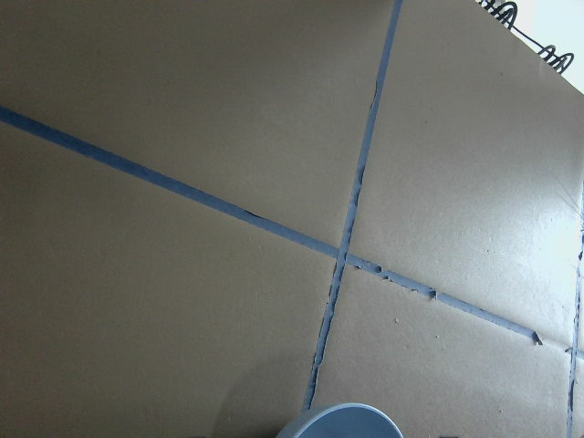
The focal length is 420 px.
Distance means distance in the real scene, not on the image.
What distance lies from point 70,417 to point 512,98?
2.024ft

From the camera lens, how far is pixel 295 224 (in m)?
0.389

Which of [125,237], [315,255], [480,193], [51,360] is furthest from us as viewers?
[480,193]

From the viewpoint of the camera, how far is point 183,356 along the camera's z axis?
32.6cm

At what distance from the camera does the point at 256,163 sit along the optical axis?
379mm

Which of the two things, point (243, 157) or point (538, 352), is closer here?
point (243, 157)

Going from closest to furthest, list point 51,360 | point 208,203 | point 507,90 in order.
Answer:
point 51,360 < point 208,203 < point 507,90

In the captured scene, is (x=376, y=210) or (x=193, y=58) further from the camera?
(x=376, y=210)

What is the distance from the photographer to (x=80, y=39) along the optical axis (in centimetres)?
32.1

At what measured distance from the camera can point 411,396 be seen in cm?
42.6

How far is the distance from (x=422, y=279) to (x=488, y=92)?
0.279 m

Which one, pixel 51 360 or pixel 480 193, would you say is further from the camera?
pixel 480 193

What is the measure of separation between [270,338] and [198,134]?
183 millimetres

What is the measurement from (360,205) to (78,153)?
25.7 centimetres

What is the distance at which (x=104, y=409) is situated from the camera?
29.5 centimetres

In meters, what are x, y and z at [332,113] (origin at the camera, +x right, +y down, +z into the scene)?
(0.040, -0.109, 0.428)

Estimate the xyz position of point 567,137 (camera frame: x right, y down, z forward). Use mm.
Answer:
(412, -126, 634)

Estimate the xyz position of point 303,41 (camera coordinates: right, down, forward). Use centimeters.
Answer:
(1.1, -17.9, 42.2)

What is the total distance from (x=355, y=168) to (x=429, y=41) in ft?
0.684

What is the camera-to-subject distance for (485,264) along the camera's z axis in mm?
507

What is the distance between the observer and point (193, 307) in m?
0.335

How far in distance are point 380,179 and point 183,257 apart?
0.221 meters

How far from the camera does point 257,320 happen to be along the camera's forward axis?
35.9 centimetres
